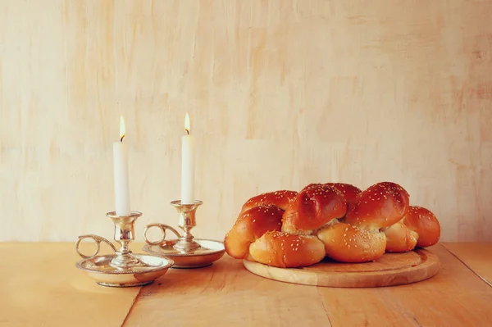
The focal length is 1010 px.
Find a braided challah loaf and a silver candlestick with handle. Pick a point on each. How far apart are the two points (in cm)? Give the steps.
Braided challah loaf: at (329, 224), depth: about 139.9 cm
Silver candlestick with handle: at (185, 241), depth: about 151.8 cm
Gap across the image: about 20.8 cm
Depth gap = 151.8 - 139.9 = 11.9 cm
Distance = sqrt(gap across the image^2 + depth gap^2) = sqrt(20.8^2 + 11.9^2) = 24.0 cm
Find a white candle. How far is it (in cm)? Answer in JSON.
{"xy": [121, 174], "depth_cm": 136.2}
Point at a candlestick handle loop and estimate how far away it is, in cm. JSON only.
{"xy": [97, 243], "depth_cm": 139.0}
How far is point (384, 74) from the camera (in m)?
1.66
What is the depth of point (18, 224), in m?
1.72
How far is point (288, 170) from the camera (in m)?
1.68
